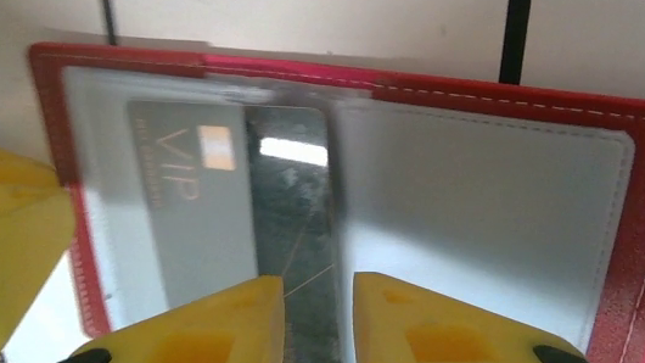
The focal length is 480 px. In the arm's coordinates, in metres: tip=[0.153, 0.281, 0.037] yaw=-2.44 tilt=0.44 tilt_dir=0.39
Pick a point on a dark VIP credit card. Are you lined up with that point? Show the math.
Dark VIP credit card: pixel (273, 193)
Spot straight below the gripper: (356, 240)
Gap right in the image ≈ -0.021 m
Gap up in the image ≈ 0.010 m
Image right, in the arm's axes = (cos(yaw), sin(yaw)) = (cos(-2.44), sin(-2.44)) = (-0.764, -0.645)
Image up, in the arm's axes = (-sin(yaw), cos(yaw)) = (0.645, -0.764)
Move = gap right × image right + gap up × image up = -0.021 × (-0.764, -0.645) + 0.010 × (0.645, -0.764) = (0.022, 0.006) m
Target = tip + move = (0.153, 0.281) + (0.022, 0.006) = (0.175, 0.287) m
Length of the move = √(0.022² + 0.006²) = 0.023 m
Lined up (within 0.02 m)? 0.023 ≥ 0.02, so no
